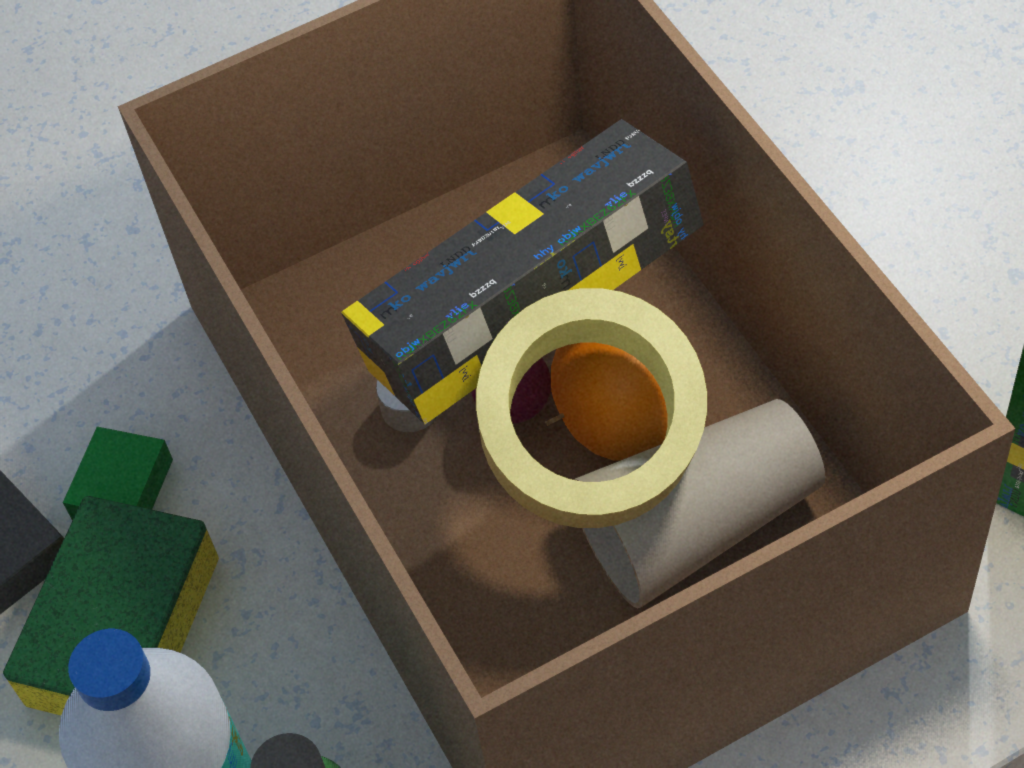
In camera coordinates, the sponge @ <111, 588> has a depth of 0.965 m.
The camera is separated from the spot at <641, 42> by 1.000 m.
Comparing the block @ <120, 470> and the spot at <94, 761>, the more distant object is the block @ <120, 470>.
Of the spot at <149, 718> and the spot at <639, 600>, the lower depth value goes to the spot at <149, 718>.
